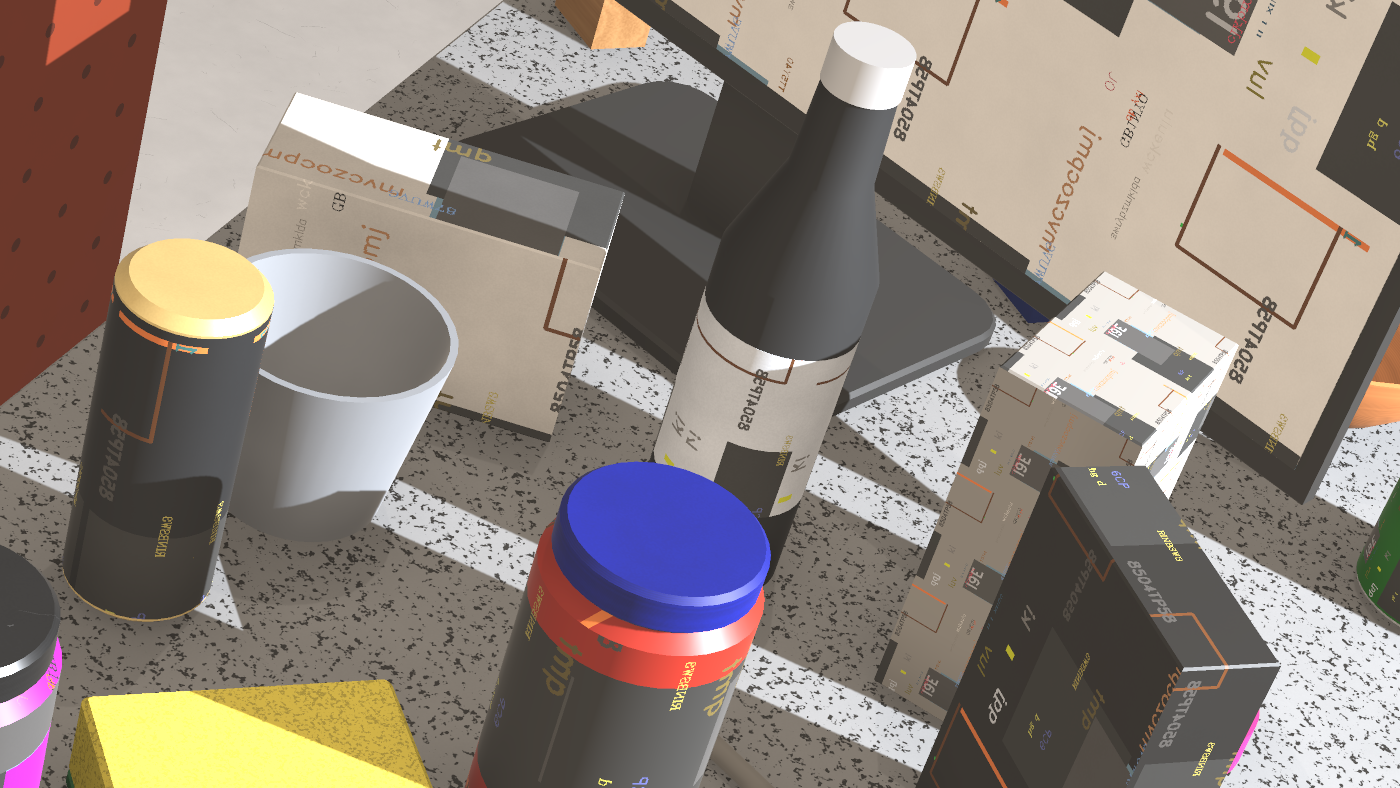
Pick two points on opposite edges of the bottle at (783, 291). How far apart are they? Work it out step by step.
Actual size ≈ 5.9 cm
Opposite edges: (712, 266), (865, 321)
Size in pixels = √((865 − 712)² + (321 − 266)²) = 163 px
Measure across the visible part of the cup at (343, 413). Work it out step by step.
Actual size ≈ 10.7 cm
Opposite edges: (334, 539), (356, 256)
Size in pixels = √((356 − 334)² + (539 − 256)²) = 284 px
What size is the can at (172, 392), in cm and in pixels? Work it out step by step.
Actual size ≈ 13.9 cm
Opposite edges: (128, 620), (203, 241)
Size in pixels = √((203 − 128)² + (620 − 241)²) = 386 px
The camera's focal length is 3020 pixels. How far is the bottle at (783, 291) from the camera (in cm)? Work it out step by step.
Distance from the camera = focal length × actual size ÷ size in pixels = 3020 × 5.9 ÷ 163 = 109.3 cm
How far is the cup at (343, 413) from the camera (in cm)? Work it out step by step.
Distance from the camera = focal length × actual size ÷ size in pixels = 3020 × 10.7 ÷ 284 = 113.8 cm
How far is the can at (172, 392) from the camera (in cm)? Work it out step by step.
Distance from the camera = focal length × actual size ÷ size in pixels = 3020 × 13.9 ÷ 386 = 108.8 cm
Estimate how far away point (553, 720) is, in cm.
95.3
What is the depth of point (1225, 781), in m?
1.150
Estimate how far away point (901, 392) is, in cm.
130.1
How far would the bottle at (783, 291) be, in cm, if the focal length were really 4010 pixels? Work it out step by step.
Distance from the camera = focal length × actual size ÷ size in pixels = 4010 × 5.9 ÷ 163 = 145.1 cm
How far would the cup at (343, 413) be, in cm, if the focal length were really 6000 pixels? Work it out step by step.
Distance from the camera = focal length × actual size ÷ size in pixels = 6000 × 10.7 ÷ 284 = 226.1 cm
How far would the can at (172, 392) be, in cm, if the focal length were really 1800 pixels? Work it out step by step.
Distance from the camera = focal length × actual size ÷ size in pixels = 1800 × 13.9 ÷ 386 = 64.8 cm
